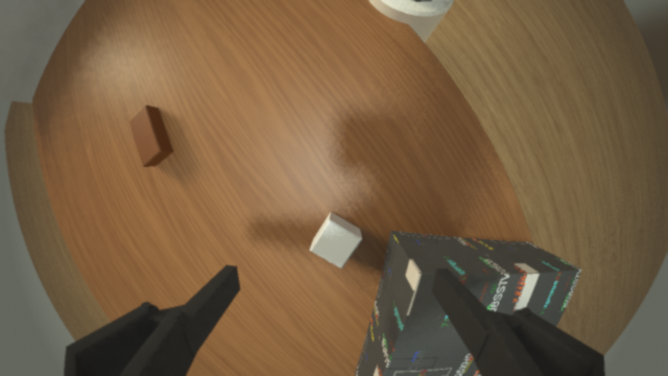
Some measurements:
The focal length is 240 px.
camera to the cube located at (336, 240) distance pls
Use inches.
7.1
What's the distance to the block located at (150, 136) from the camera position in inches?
7.2
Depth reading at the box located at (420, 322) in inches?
5.0
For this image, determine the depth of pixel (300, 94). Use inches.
7.7
